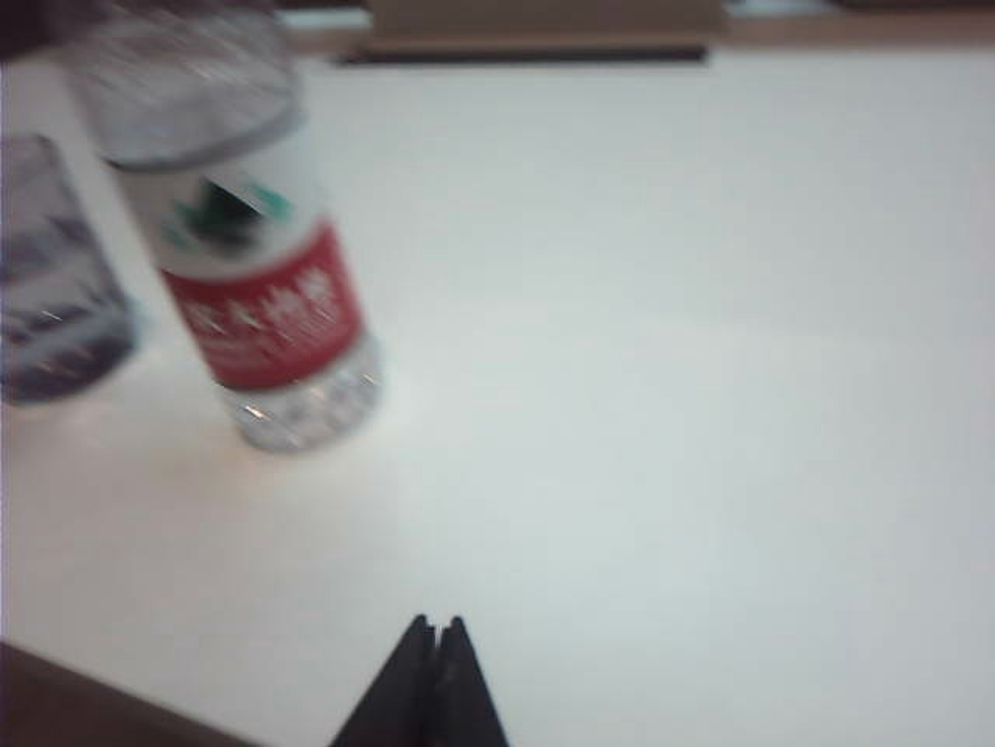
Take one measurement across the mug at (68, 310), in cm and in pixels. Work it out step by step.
Physical size: about 10.0 cm
Edge pixels: (68, 175), (68, 396)
Size in the image = 396 - 175 = 221 px
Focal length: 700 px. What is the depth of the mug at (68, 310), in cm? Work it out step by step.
Distance = focal length * physical size / size in the image = 700 * 10.0 / 221 = 31.7 cm
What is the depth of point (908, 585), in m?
0.205
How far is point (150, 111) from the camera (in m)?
0.184
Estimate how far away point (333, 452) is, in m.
0.280
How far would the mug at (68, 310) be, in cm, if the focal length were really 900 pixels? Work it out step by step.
Distance = focal length * physical size / size in the image = 900 * 10.0 / 221 = 40.7 cm
